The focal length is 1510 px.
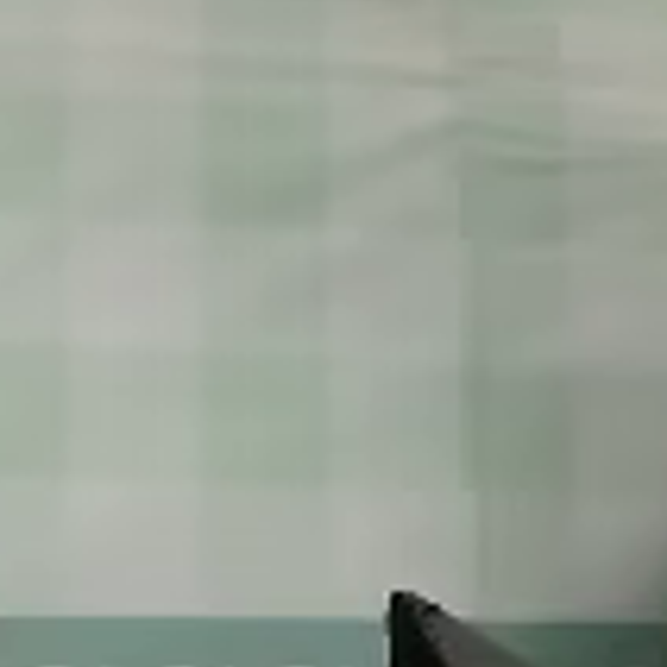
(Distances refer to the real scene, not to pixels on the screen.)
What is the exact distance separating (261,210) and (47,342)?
0.248 feet

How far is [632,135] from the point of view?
19.31 inches

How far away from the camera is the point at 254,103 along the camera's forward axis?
455mm

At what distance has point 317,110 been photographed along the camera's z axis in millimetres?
461

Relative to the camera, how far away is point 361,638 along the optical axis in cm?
42.9

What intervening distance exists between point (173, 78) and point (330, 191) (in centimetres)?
5.7

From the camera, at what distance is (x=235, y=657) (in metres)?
0.417

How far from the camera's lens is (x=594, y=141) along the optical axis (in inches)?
19.14

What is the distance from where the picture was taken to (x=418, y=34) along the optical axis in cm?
47.6

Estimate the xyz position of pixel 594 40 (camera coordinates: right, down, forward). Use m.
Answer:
(0.082, -0.093, 0.494)

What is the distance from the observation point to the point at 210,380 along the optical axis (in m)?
0.432

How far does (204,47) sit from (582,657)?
21.3cm

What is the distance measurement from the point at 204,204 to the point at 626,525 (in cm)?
15.9

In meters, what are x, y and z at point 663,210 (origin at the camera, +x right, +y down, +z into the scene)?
(0.103, -0.038, 0.488)

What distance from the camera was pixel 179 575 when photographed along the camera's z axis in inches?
16.44

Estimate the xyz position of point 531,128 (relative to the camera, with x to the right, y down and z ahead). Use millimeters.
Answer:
(61, -63, 481)

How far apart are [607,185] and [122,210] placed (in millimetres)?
154

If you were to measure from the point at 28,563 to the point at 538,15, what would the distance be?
0.771ft
